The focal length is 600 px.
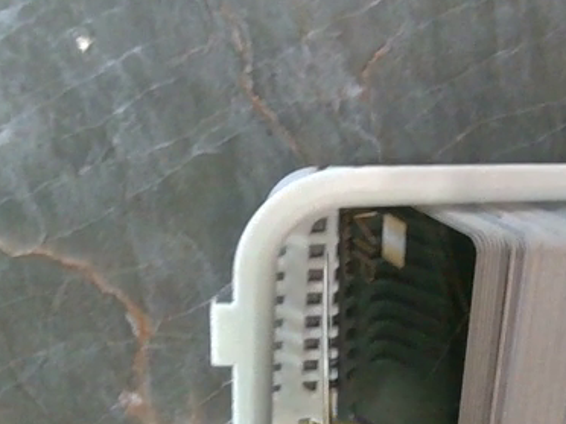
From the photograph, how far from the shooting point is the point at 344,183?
4.50 inches

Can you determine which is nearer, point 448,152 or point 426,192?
point 426,192

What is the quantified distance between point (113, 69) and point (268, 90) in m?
0.04

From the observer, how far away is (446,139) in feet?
0.52

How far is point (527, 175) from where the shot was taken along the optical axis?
120mm

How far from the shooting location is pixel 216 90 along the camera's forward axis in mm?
145

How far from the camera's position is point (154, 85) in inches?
5.61

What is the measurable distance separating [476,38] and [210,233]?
8.5 cm

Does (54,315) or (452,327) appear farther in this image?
(54,315)

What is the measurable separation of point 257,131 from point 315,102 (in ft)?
0.05

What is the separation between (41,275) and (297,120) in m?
0.07

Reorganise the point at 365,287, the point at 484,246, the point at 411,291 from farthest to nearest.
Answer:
the point at 365,287, the point at 411,291, the point at 484,246

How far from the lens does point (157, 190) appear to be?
15.1cm

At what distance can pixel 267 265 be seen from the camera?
0.384 feet

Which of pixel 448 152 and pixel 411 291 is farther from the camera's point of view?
pixel 448 152

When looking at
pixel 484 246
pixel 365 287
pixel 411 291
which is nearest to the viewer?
pixel 484 246

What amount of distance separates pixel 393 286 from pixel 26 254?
0.09 m

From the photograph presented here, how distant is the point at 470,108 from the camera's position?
157 millimetres

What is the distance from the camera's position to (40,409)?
0.546 ft

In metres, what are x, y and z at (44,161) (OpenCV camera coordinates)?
(-0.056, -0.012, 0.144)

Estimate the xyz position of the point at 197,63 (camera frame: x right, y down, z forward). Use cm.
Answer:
(-2.0, -3.5, 14.2)

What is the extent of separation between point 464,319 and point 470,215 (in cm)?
2.1

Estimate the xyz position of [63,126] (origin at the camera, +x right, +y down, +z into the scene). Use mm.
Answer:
(-51, -20, 142)
